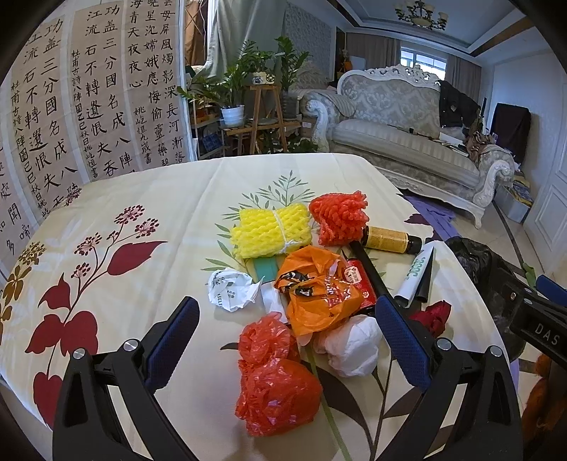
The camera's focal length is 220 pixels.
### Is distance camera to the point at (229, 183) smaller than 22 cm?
nope

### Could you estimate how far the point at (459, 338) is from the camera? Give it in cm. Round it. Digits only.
14

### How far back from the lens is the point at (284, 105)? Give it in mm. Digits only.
1294

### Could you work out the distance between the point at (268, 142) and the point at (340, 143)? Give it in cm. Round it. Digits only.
60

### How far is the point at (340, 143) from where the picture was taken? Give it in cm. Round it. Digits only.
162

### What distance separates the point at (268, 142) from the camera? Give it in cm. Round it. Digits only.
143

